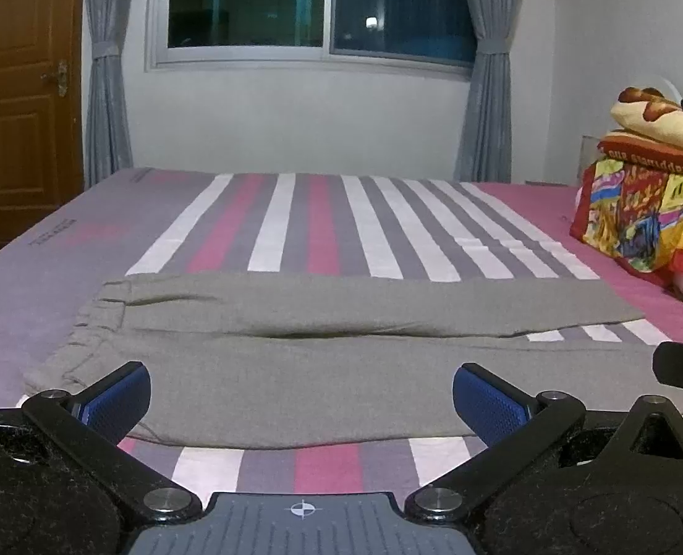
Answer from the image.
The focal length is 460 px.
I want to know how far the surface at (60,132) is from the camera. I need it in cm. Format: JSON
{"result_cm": 184}
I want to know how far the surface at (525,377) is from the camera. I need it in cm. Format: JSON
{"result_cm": 52}
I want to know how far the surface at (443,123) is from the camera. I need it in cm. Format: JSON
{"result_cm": 212}
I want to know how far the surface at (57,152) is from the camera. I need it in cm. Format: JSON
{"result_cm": 188}
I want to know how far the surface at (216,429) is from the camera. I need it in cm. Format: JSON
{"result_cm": 40}
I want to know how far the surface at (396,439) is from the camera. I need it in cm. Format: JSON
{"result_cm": 41}
